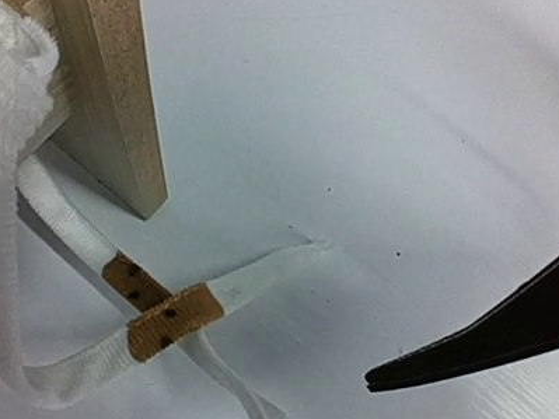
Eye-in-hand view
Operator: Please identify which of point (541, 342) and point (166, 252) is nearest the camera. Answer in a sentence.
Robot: Point (541, 342) is closer.
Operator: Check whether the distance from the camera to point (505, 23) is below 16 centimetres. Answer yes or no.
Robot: no
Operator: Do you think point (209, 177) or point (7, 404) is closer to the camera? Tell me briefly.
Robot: Point (7, 404), it seems.
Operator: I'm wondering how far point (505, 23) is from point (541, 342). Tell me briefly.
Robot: Somewhere around 29 centimetres.
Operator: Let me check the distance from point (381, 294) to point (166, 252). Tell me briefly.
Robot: approx 9 centimetres
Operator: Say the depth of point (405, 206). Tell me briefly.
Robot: Approximately 22 centimetres.
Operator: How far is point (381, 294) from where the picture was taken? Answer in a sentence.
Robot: I'd estimate 20 centimetres.
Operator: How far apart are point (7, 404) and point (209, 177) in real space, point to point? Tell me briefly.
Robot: approx 13 centimetres
